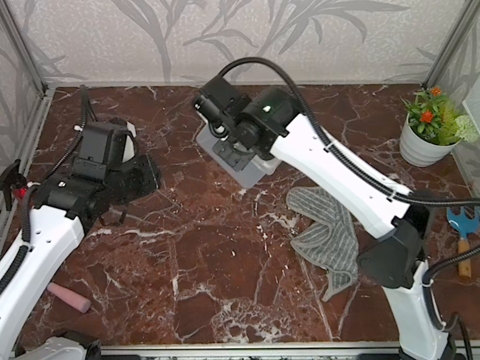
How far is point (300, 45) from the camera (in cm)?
117.1
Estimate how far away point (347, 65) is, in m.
1.228
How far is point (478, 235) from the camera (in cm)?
93.1
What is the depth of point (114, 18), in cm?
109.4
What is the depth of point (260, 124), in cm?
53.6
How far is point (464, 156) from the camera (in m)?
1.115
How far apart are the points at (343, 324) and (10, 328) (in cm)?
63.0
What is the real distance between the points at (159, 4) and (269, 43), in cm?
32.4
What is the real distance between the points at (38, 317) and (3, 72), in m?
0.620
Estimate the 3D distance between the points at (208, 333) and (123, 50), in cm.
76.4
